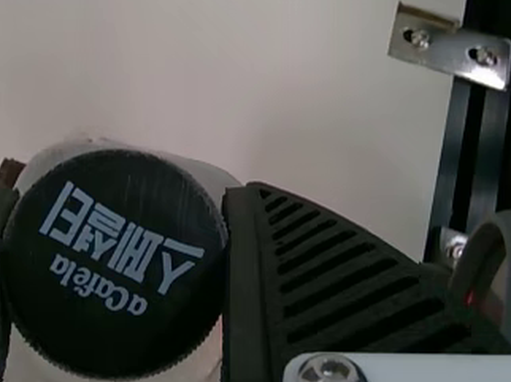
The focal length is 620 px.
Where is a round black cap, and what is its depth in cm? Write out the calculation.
Pixel: (113, 244)
Edge pixels: (108, 378), (115, 150)
Span in the image = sqrt((115 - 108)^2 + (378 - 150)^2) = 228 px
True span ≈ 3.9 cm
Distance from the camera = focal length * true span / span in the image = 620 * 3.9 / 228 = 10.6 cm
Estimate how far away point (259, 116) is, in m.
0.336
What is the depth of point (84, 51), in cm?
34.5
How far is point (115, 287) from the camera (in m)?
0.104
